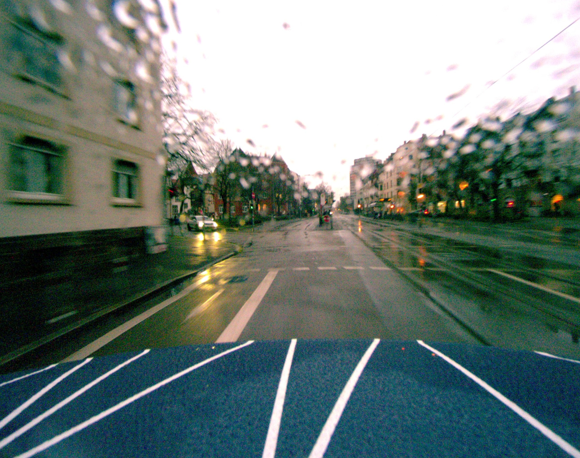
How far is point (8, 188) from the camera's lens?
5.69 meters

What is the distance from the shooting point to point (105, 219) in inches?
322

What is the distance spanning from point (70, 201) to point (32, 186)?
0.86m

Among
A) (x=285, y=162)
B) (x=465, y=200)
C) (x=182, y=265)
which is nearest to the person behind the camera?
(x=182, y=265)

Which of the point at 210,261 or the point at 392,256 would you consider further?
the point at 210,261

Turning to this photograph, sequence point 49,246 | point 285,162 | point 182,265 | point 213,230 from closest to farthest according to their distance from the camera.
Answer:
point 49,246, point 182,265, point 213,230, point 285,162

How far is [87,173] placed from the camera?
7527 millimetres

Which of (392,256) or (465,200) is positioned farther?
(465,200)

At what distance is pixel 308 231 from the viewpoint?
19.9m

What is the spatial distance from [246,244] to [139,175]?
6.91m

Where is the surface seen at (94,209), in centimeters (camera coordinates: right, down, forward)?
(-610, -63, 779)

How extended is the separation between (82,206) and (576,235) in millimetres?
22024

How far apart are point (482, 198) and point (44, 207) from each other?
69.0 m

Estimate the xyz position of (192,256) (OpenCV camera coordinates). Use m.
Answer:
(-4.06, 1.11, 10.39)

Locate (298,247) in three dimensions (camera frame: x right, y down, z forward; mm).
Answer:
(435, 831, 11570)

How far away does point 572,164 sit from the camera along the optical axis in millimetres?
37640

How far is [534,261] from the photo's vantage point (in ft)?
22.8

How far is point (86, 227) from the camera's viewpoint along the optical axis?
7.55 meters

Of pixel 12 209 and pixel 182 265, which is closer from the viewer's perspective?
pixel 12 209

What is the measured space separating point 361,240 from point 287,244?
3.92 m

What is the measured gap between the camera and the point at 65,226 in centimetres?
697

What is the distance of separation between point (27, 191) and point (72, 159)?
4.32ft

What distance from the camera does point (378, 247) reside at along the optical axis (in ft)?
34.0
